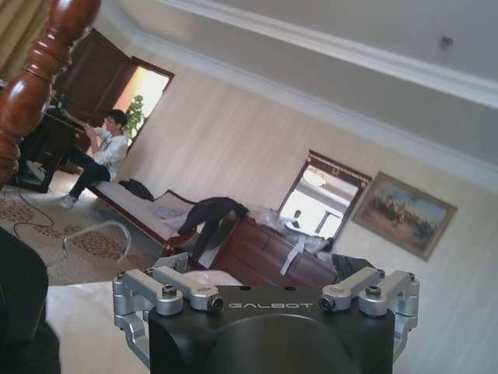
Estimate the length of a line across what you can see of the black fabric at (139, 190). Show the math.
True span ≈ 45.1 cm
Edges: (125, 180), (153, 199)
Apparent span = √((153 − 125)² + (199 − 180)²) = 34 px
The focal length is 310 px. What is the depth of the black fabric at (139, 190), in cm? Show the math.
Distance = focal length × true span / apparent span = 310 × 45.1 / 34 = 411.2 cm
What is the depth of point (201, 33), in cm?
370.3
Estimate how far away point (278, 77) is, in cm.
370.0
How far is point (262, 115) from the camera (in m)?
3.89
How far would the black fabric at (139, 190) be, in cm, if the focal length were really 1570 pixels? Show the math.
Distance = focal length × true span / apparent span = 1570 × 45.1 / 34 = 2082.6 cm
